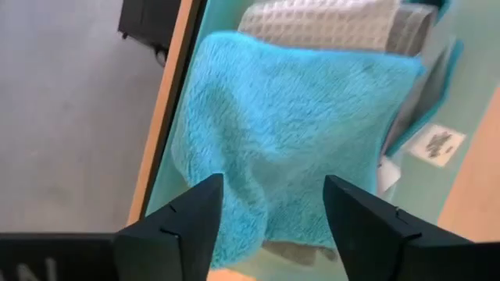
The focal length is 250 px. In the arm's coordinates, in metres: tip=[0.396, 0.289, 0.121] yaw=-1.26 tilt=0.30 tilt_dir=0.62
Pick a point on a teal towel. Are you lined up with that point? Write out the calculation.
Teal towel: at (289, 109)
Spot straight below the gripper: (276, 168)
Error right in the picture ≈ 0.009 m
Error up in the picture ≈ 0.037 m
Picture right, in the arm's axes = (cos(yaw), sin(yaw)) = (cos(-1.26), sin(-1.26)) = (0.306, -0.952)
Picture up, in the arm's axes = (-sin(yaw), cos(yaw)) = (0.952, 0.306)
Move = error right * picture right + error up * picture up = 0.009 * (0.306, -0.952) + 0.037 * (0.952, 0.306) = (0.038, 0.003) m
Target = tip + move = (0.396, 0.289) + (0.038, 0.003) = (0.434, 0.292) m
Length of the move = sqrt(0.038^2 + 0.003^2) = 0.038 m
Lined up (within 0.02 m)? 0.038 >= 0.02, so no
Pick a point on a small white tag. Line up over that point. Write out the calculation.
Small white tag: at (434, 147)
Spot straight below the gripper: (276, 168)
Error right in the picture ≈ 0.139 m
Error up in the picture ≈ 0.007 m
Picture right, in the arm's axes = (cos(yaw), sin(yaw)) = (cos(-1.26), sin(-1.26)) = (0.306, -0.952)
Picture up, in the arm's axes = (-sin(yaw), cos(yaw)) = (0.952, 0.306)
Move = error right * picture right + error up * picture up = 0.139 * (0.306, -0.952) + 0.007 * (0.952, 0.306) = (0.049, -0.130) m
Target = tip + move = (0.396, 0.289) + (0.049, -0.130) = (0.445, 0.159) m
Length of the move = sqrt(0.049^2 + (-0.130)^2) = 0.139 m
Lined up before the move (within 0.02 m)? 0.139 >= 0.02, so no
